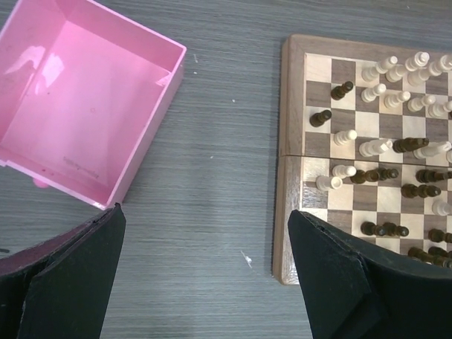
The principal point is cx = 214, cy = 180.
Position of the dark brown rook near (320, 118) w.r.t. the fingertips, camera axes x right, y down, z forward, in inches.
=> (4.6, -3.3, 6.4)
